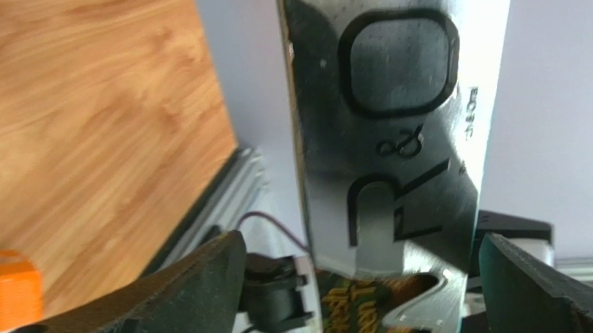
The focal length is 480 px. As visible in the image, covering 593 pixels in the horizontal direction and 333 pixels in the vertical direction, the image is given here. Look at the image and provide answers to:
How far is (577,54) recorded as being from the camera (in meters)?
0.65

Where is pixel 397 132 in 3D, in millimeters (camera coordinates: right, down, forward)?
(26, -8, 118)

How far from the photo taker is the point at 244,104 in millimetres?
793

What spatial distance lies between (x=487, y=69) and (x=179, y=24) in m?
0.59

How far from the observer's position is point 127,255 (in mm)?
511

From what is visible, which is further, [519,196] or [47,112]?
[519,196]

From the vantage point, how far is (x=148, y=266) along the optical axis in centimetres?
54.7

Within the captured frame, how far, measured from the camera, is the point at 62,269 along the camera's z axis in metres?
0.43

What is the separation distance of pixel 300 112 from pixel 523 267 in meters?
0.06

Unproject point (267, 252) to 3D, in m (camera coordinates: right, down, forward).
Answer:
(-0.050, 0.157, 0.878)

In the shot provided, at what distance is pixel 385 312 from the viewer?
148 millimetres

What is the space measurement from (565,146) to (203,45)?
0.58m

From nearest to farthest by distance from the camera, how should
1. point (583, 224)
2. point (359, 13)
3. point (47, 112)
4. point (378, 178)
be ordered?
point (359, 13) → point (378, 178) → point (47, 112) → point (583, 224)

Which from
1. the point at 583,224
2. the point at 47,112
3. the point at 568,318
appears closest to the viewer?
the point at 568,318

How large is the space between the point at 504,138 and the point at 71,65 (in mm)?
605

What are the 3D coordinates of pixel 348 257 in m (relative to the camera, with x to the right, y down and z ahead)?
(0.015, 0.026, 0.137)

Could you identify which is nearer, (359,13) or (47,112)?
(359,13)

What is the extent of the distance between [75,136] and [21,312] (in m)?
0.17

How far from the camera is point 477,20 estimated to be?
106mm

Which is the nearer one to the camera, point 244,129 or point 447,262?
point 447,262

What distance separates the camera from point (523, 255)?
11.1cm

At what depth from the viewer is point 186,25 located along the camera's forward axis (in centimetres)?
66.2

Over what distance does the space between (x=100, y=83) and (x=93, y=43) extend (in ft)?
0.12
